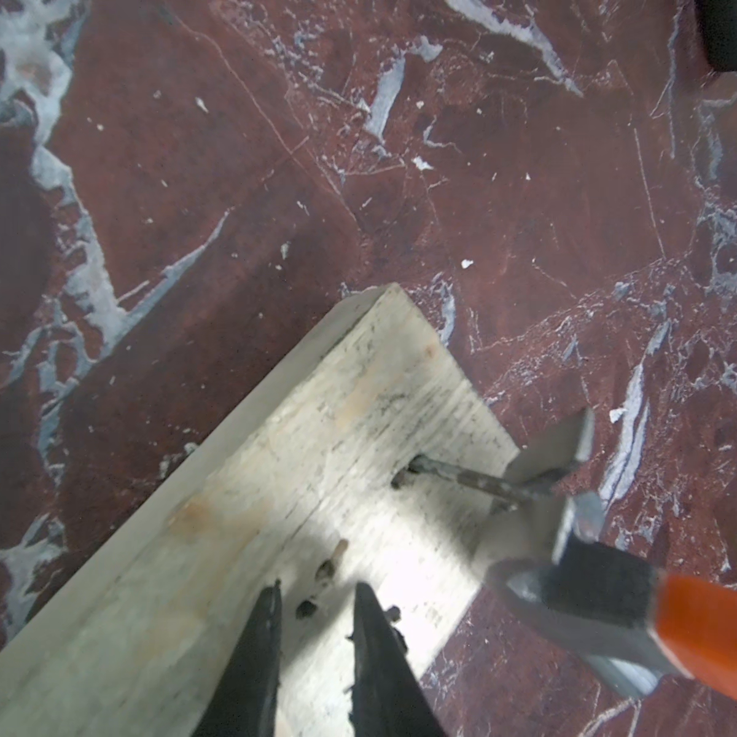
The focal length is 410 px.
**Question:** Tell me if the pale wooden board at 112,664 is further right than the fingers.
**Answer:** No

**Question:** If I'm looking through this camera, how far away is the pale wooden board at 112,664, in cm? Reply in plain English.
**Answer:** Seen from the camera, the pale wooden board at 112,664 lies at a depth of 8.9 cm.

